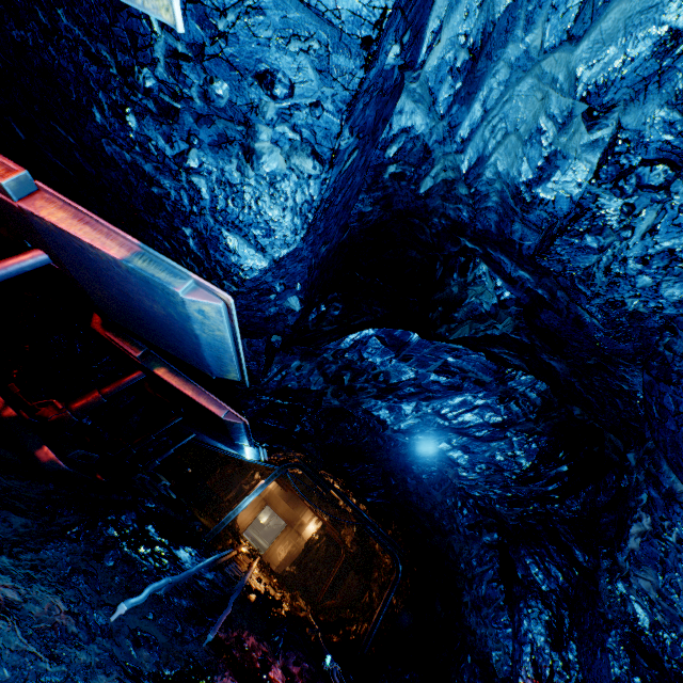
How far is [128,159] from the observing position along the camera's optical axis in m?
2.15

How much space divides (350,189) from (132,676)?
13.8ft

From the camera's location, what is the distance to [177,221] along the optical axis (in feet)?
7.90

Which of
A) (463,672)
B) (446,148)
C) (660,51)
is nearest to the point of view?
(660,51)

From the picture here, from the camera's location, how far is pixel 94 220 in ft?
8.82

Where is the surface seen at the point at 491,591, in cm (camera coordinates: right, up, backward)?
(291, -486, -663)

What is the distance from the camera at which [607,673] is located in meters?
4.08

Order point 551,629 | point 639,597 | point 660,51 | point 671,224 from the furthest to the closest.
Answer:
point 551,629
point 639,597
point 671,224
point 660,51

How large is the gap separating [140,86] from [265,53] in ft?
2.19

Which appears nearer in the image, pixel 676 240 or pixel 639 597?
pixel 676 240

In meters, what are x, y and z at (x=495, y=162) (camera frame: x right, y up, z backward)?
(1.17, 1.36, -2.60)

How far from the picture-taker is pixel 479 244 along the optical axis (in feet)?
11.4

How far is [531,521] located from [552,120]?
6.43 metres

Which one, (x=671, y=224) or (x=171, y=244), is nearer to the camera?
(x=671, y=224)

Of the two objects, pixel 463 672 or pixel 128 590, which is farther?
pixel 463 672

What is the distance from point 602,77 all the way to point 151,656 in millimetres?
5448

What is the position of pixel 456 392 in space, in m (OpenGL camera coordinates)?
(1.42, -0.63, -4.22)

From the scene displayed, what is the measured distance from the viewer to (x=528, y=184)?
2.48 metres

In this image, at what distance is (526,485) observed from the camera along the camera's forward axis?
4.00 metres

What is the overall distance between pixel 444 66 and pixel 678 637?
162 inches

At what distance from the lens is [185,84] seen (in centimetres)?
160

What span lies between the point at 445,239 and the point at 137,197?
2.93 metres

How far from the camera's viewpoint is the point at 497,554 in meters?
6.74
